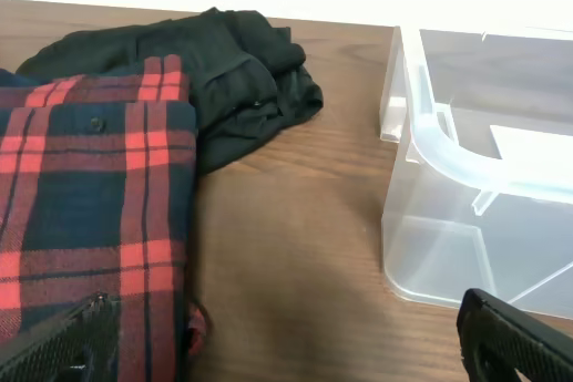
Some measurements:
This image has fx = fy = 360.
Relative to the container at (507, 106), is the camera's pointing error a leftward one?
Yes.
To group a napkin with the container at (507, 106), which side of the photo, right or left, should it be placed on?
Right.
